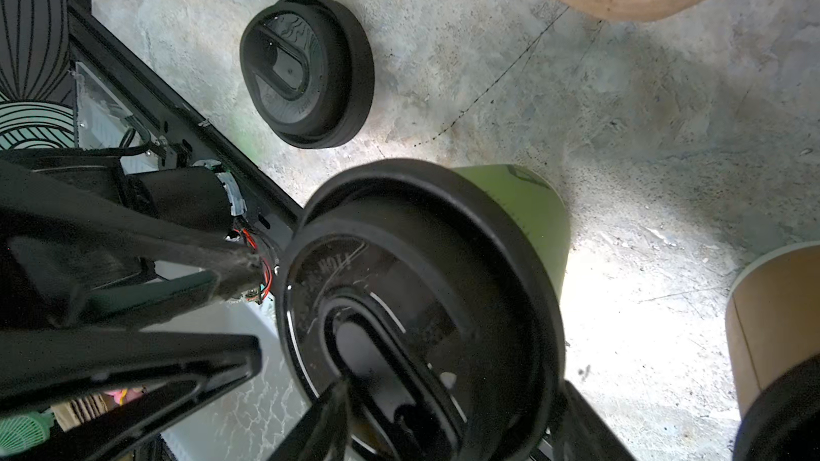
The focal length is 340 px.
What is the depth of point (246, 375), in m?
0.098
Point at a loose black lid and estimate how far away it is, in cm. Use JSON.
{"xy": [305, 69], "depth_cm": 20.0}
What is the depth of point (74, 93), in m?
0.414
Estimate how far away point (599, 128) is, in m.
0.161
